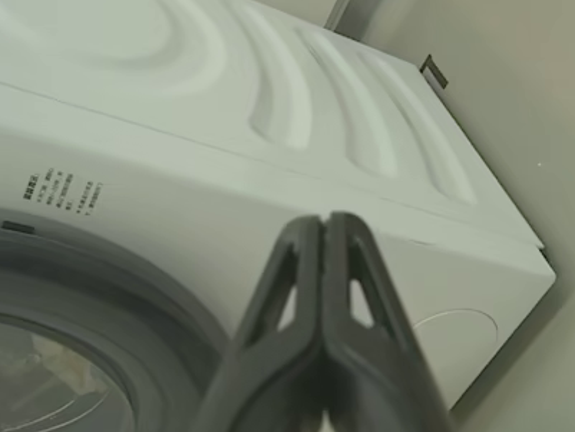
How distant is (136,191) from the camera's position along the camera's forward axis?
0.478 meters

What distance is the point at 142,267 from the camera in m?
0.500

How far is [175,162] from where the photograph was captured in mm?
488

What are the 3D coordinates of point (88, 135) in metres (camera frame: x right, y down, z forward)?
(-0.129, -0.052, 0.465)

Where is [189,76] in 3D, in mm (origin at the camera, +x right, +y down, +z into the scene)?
(-80, -113, 580)

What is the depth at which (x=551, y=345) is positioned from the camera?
645 millimetres

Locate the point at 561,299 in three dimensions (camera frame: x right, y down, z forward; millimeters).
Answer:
(250, 77, 649)

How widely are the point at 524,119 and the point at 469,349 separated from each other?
0.894 ft

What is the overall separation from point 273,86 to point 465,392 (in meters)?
0.337

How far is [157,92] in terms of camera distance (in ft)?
1.771

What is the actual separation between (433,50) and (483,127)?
0.207 m

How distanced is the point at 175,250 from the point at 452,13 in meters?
0.635

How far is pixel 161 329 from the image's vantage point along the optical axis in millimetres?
515

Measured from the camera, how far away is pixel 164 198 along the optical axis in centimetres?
48.5

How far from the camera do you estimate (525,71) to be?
785 mm

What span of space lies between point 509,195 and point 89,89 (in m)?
0.457

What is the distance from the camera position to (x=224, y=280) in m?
0.539

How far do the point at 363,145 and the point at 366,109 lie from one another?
0.272ft
